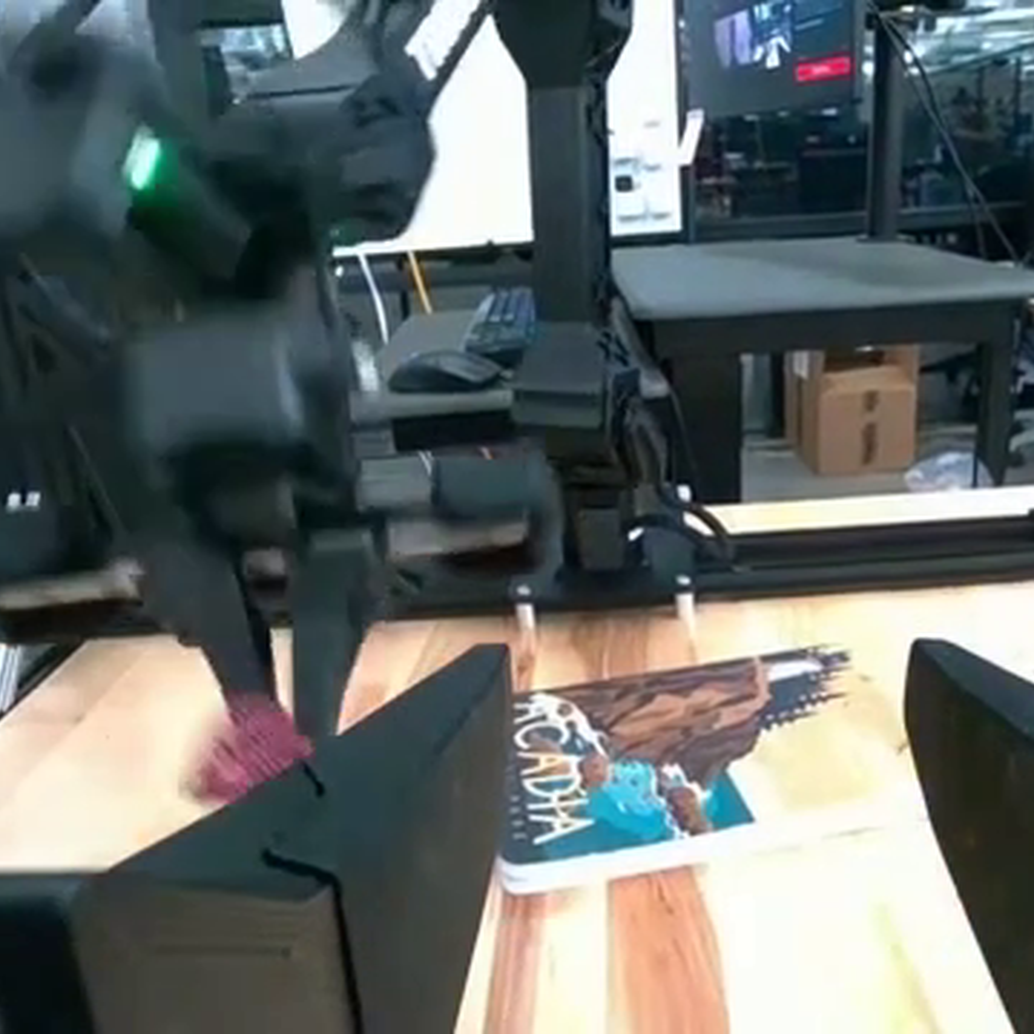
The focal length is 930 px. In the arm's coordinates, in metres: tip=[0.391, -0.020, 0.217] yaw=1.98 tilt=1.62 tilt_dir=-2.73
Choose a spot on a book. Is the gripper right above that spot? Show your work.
Book: at (676, 762)
Where the gripper would land: below the image
Error right in the image ~ 0.002 m
Error up in the image ~ 0.294 m
Image right, in the arm's axes = (cos(yaw), sin(yaw)) = (cos(1.98), sin(1.98)) = (-0.398, 0.917)
Image up, in the arm's axes = (-sin(yaw), cos(yaw)) = (-0.917, -0.398)
Move = error right * image right + error up * image up = 0.002 * (-0.398, 0.917) + 0.294 * (-0.917, -0.398) = (-0.270, -0.115) m
New position = tip + move = (0.391, -0.020) + (-0.270, -0.115) = (0.121, -0.135) m
Distance to move = sqrt((-0.270)**2 + (-0.115)**2) = 0.293 m
Lined up (within 0.02 m)? 0.293 >= 0.02, so no
